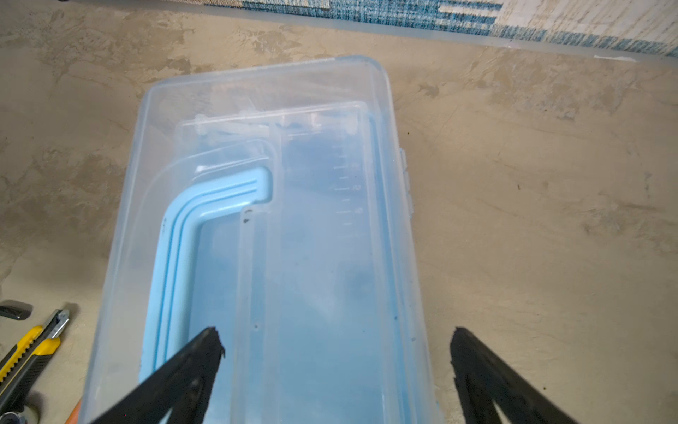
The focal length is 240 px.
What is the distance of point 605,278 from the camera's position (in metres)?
0.202

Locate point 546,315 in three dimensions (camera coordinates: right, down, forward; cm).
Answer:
(17.5, 8.3, 19.8)

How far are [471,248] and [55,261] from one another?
418 millimetres

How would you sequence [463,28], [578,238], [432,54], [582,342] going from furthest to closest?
[463,28] → [432,54] → [578,238] → [582,342]

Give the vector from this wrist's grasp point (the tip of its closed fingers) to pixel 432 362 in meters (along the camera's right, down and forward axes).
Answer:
(0.081, 0.067, 0.101)

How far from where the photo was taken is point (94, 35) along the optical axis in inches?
13.32

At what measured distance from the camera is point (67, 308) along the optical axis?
234mm

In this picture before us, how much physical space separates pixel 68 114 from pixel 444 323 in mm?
486

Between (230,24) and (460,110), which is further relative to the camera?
(230,24)

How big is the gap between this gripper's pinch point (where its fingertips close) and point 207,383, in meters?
0.047

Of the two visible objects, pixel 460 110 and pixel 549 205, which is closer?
pixel 549 205

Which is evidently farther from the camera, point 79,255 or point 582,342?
point 79,255

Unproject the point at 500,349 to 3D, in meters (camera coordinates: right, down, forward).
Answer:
(0.135, 0.107, 0.194)

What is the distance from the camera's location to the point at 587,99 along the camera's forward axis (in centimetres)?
24.8

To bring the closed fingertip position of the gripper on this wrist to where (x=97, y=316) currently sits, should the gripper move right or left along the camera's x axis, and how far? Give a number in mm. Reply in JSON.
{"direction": "left", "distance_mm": 228}

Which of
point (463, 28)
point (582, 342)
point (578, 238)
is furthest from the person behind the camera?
point (463, 28)

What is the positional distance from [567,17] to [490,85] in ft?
0.403

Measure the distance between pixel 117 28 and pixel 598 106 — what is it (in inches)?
23.83

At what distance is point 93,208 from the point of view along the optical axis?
0.858 feet

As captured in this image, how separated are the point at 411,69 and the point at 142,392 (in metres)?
0.322

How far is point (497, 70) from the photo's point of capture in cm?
26.7

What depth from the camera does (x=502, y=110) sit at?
253 mm

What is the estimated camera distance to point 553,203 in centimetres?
22.2

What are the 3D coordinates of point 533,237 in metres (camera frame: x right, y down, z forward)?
(0.179, 0.024, 0.215)

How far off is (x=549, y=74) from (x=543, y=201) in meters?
0.142

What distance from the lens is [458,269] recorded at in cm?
21.3

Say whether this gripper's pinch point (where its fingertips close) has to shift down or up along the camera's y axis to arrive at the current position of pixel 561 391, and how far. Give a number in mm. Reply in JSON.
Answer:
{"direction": "down", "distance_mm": 81}
